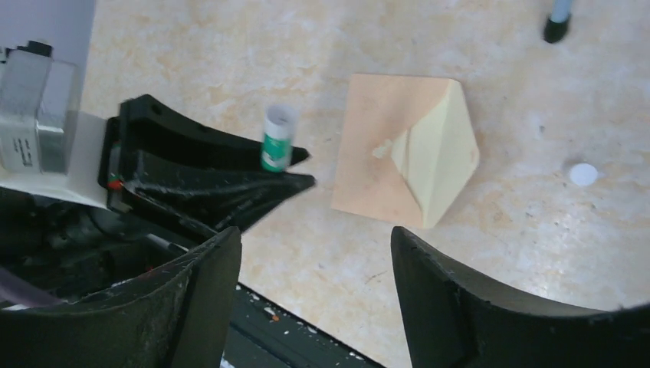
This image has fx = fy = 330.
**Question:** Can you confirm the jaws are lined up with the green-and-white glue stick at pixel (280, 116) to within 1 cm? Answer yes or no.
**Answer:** no

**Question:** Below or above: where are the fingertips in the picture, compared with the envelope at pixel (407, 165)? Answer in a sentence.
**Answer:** The fingertips appear below the envelope at pixel (407, 165) in the picture.

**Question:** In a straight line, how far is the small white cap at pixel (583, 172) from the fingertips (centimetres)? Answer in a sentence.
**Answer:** The fingertips are 26.6 cm from the small white cap at pixel (583, 172).

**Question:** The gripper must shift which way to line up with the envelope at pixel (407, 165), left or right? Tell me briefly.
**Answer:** Should be right.

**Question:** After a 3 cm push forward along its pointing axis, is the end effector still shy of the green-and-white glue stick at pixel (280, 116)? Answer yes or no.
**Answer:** yes

